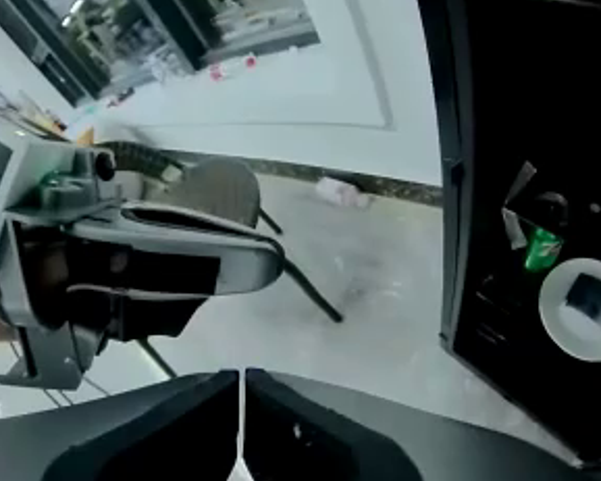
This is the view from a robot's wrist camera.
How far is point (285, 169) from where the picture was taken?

45.4 inches

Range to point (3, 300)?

4.1 inches

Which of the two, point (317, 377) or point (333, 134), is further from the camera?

point (333, 134)

